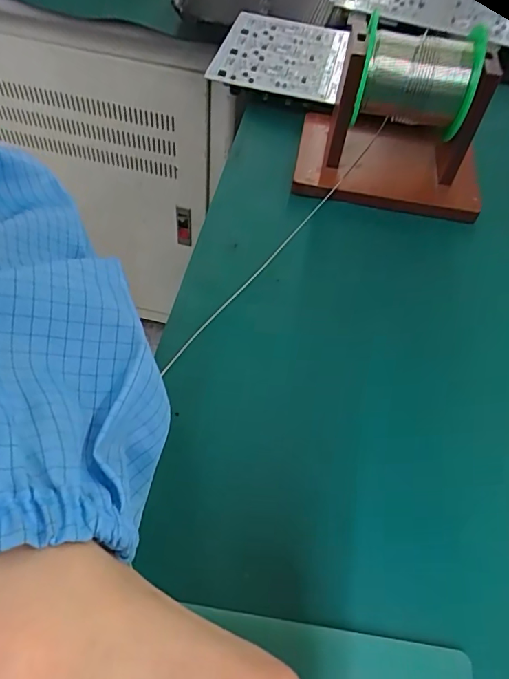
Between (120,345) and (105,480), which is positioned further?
(120,345)

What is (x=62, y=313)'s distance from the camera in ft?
0.507

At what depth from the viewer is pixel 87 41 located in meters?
0.636

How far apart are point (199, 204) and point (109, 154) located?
6.22 inches

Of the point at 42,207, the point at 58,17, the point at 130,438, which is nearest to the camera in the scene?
the point at 130,438

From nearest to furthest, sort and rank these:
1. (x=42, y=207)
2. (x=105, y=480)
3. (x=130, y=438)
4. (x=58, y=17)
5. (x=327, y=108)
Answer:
(x=105, y=480)
(x=130, y=438)
(x=42, y=207)
(x=327, y=108)
(x=58, y=17)

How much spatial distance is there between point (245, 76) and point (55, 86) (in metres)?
0.435

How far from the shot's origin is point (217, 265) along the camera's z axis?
1.053 feet

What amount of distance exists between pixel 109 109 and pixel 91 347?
2.236 feet

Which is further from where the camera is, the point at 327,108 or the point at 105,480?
the point at 327,108

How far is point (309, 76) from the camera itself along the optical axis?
0.423 m

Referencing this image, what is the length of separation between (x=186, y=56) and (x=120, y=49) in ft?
0.285

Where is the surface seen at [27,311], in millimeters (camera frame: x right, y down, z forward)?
(-69, -8, 149)

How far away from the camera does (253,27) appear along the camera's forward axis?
466 mm

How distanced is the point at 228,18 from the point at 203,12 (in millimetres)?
33

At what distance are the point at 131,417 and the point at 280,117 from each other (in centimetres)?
34.1

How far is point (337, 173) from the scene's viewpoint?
37.5 cm

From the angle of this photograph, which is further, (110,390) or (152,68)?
(152,68)

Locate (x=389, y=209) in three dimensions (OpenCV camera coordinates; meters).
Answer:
(0.100, -0.096, 0.369)

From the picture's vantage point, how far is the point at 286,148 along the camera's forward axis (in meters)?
0.393

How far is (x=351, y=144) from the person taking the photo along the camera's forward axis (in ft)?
1.295

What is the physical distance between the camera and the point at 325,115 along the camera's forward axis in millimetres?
416

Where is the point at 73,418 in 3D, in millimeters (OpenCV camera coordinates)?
(-56, 25, 150)
